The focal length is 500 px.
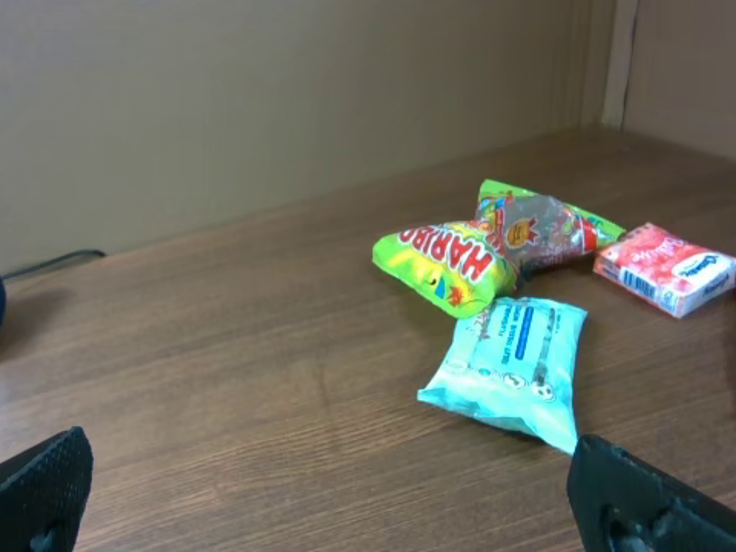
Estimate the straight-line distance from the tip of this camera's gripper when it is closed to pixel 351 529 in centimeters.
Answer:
18.4

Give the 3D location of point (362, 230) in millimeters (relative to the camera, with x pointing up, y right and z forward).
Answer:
(48, -7, 534)

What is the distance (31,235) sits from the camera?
0.530 m

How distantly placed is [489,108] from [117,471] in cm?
58.3

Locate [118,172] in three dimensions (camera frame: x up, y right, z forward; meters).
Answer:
(0.115, -0.277, 0.532)

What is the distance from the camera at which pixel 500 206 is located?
0.424 m

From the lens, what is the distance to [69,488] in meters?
0.084

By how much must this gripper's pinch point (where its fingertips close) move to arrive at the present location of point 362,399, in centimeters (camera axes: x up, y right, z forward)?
(-4.6, 0.4, 23.3)

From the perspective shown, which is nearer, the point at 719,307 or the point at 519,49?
the point at 719,307

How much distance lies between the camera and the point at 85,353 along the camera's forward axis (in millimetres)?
411

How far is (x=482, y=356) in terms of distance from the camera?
298mm

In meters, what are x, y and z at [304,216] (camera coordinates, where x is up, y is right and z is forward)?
(0.070, -0.076, 0.585)

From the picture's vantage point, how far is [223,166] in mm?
570

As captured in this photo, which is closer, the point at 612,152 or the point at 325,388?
the point at 325,388

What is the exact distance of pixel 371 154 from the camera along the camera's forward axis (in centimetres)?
62.8

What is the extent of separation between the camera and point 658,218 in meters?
0.474

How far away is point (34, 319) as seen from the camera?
46.8 centimetres

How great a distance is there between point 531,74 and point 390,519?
0.585m

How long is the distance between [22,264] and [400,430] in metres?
0.493

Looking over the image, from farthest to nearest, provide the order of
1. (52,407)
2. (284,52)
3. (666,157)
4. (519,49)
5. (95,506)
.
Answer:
1. (519,49)
2. (666,157)
3. (284,52)
4. (52,407)
5. (95,506)

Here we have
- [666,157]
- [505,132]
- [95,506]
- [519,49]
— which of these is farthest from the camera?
[505,132]

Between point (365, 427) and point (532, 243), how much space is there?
0.647ft

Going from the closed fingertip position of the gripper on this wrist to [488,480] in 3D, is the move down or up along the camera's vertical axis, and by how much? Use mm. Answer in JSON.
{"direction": "down", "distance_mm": 74}

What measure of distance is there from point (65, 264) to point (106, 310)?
14.7 cm

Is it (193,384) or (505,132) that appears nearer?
(193,384)

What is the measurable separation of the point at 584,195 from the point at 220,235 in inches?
15.80

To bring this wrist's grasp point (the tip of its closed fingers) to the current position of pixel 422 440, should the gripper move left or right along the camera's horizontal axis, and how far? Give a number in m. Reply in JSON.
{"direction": "right", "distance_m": 0.039}
